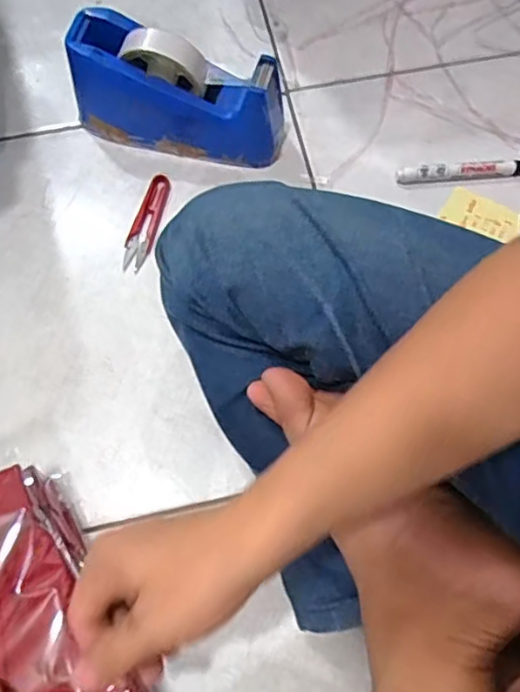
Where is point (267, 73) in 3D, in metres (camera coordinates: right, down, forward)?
(0.007, -0.239, 0.541)

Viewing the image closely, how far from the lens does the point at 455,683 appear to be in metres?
0.372

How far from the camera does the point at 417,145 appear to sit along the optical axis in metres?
0.626

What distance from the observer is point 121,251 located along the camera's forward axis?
584 mm

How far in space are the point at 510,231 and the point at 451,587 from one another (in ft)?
1.205

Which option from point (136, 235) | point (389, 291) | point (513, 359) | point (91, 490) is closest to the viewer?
point (513, 359)

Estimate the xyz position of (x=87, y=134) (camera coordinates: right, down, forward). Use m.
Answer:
(-0.175, -0.215, 0.629)

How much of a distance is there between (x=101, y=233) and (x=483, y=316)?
0.397 meters

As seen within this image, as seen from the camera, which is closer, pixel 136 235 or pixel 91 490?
pixel 91 490

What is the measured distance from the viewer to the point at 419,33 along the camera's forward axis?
2.200 ft

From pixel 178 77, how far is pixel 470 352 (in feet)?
1.288

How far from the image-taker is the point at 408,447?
12.50 inches

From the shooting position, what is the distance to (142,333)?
0.563m

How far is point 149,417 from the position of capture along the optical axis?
0.539m

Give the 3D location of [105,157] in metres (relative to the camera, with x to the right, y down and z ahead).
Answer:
(-0.155, -0.190, 0.624)

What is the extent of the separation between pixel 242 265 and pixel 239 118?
8.56 inches

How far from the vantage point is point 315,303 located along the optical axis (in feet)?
1.361

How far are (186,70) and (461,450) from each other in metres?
0.408

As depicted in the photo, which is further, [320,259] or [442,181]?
[442,181]

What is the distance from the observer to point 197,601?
0.306m

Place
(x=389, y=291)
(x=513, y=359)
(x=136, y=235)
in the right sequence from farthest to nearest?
(x=136, y=235) > (x=389, y=291) > (x=513, y=359)

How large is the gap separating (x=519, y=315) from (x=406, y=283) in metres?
0.120
